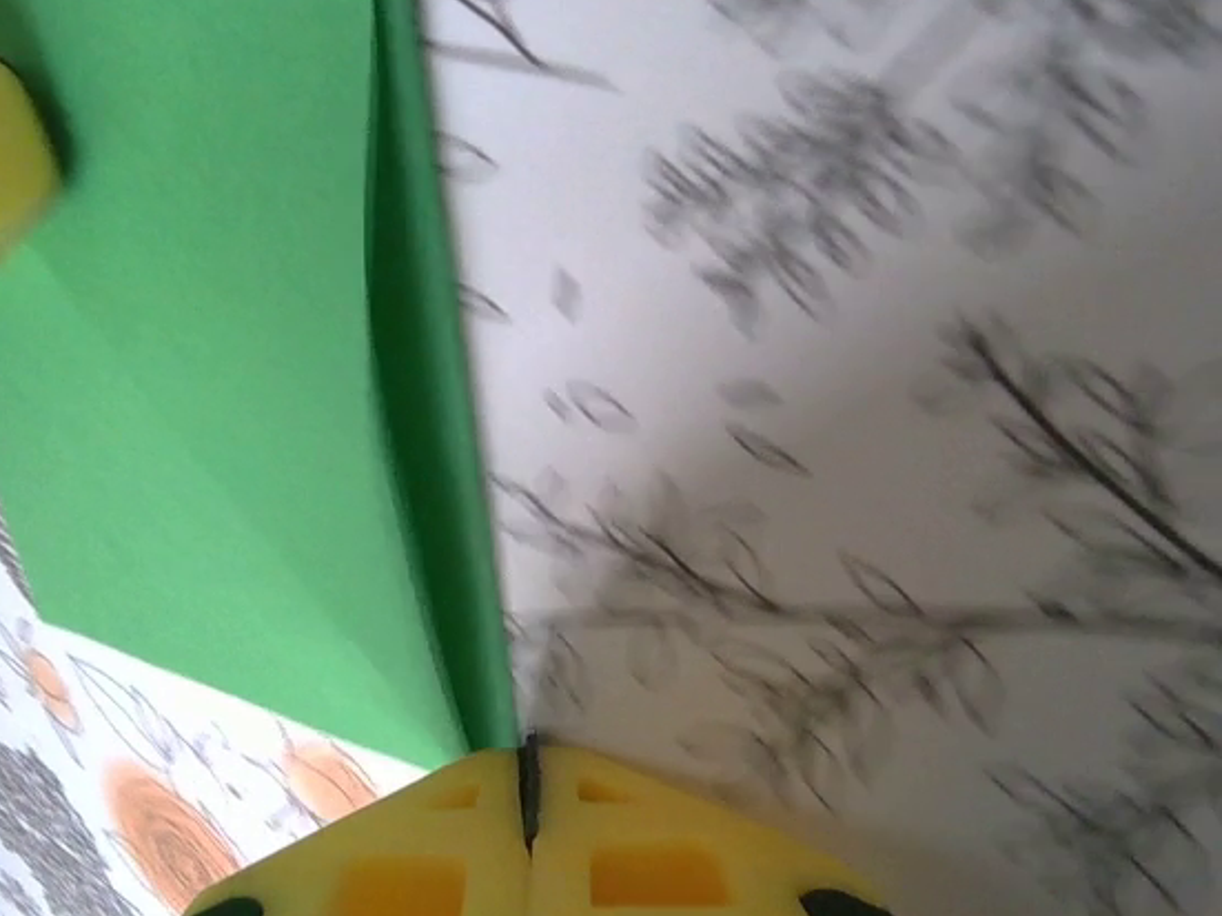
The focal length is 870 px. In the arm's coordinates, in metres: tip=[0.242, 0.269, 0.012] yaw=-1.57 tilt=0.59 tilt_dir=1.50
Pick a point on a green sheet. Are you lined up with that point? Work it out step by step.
Green sheet: pixel (174, 358)
Spot straight below the gripper: (539, 781)
Offset right in the picture ≈ -0.047 m
Offset up in the picture ≈ 0.042 m
Picture right, in the arm's axes = (cos(yaw), sin(yaw)) = (cos(-1.57), sin(-1.57)) = (0.001, -1.000)
Picture up, in the arm's axes = (-sin(yaw), cos(yaw)) = (1.000, 0.001)
Move = offset right × picture right + offset up × picture up = -0.047 × (0.001, -1.000) + 0.042 × (1.000, 0.001) = (0.042, 0.047) m
New position = tip + move = (0.242, 0.269) + (0.042, 0.047) = (0.284, 0.316) m
Distance to move = √(0.042² + 0.047²) = 0.063 m
Lined up (within 0.02 m)? 0.063 ≥ 0.02, so no
